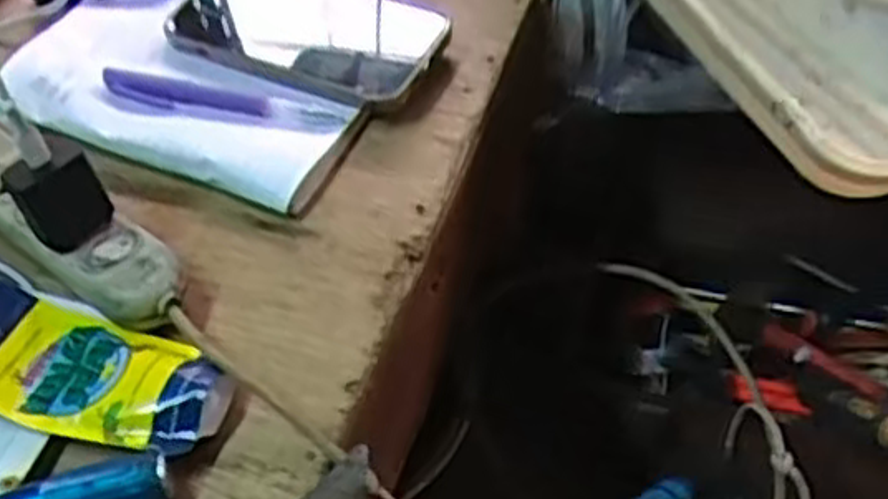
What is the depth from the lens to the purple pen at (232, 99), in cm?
58.0
